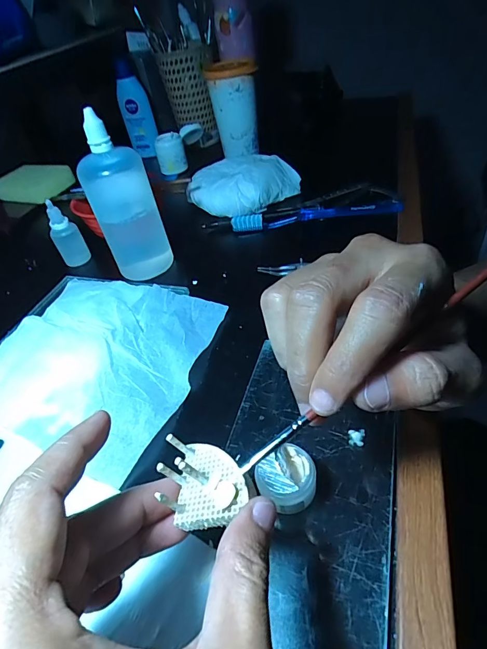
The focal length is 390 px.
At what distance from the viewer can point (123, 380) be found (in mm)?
292

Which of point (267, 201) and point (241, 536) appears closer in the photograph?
point (241, 536)

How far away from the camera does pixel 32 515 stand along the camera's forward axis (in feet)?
0.38

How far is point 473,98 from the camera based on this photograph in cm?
79.5

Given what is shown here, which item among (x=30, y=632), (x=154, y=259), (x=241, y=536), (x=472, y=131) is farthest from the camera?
(x=472, y=131)

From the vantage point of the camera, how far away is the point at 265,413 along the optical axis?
0.874 feet

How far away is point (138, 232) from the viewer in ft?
1.32

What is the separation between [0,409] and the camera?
28.7 cm

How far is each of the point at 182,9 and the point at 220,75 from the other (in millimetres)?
274

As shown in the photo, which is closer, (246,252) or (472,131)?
(246,252)

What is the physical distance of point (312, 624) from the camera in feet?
0.59

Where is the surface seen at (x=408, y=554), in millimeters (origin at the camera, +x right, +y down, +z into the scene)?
(83, 115, 194)

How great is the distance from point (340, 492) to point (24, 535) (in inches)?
6.52

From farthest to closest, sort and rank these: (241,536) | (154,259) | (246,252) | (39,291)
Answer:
(39,291) > (246,252) > (154,259) > (241,536)

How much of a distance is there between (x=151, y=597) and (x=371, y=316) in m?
0.18

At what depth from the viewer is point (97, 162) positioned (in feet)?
1.12

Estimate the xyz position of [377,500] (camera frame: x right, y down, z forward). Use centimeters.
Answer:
(7.4, 9.7, 21.4)

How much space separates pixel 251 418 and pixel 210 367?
61 mm

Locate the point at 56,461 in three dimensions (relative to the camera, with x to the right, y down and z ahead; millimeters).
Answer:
(-63, 47, 131)

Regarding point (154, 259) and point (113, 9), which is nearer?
point (154, 259)

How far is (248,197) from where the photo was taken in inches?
17.91

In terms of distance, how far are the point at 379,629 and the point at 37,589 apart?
153 millimetres
